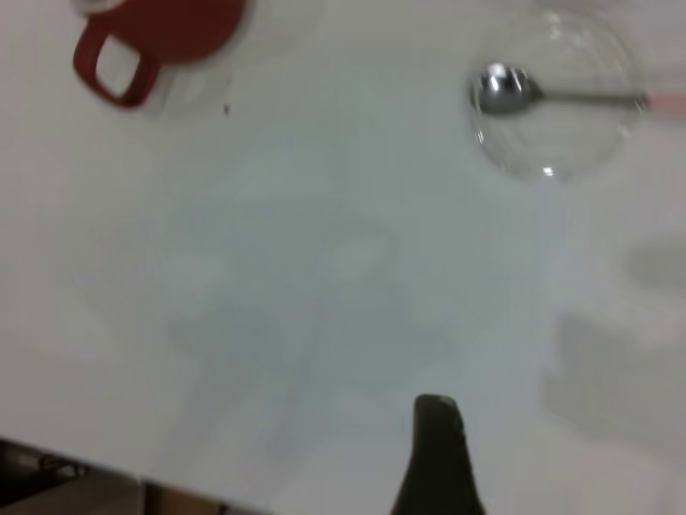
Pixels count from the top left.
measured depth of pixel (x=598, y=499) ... 0.338 m
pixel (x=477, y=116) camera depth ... 0.369 m
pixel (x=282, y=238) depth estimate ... 0.410 m
